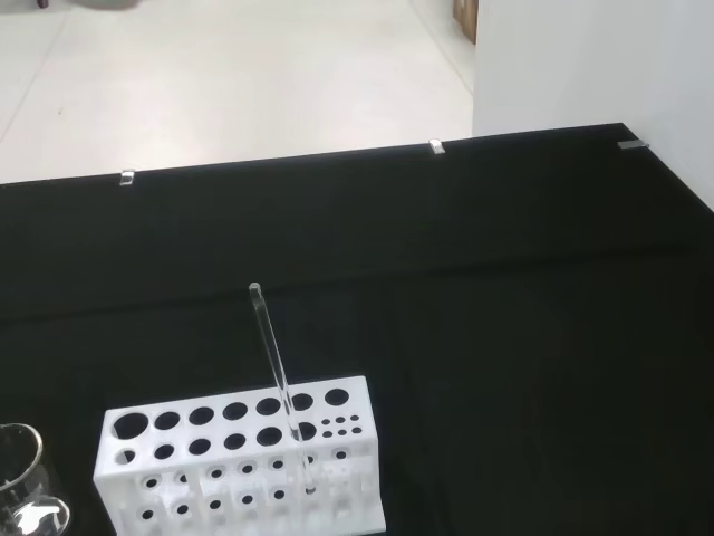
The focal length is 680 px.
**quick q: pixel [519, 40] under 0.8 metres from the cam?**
nope

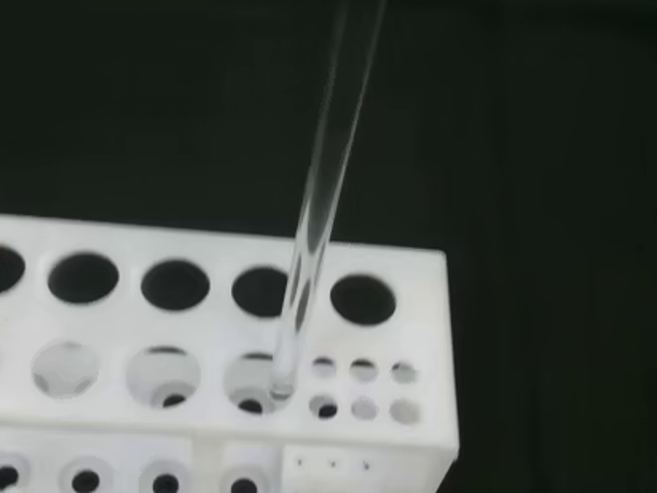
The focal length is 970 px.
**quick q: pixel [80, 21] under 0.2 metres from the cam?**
nope

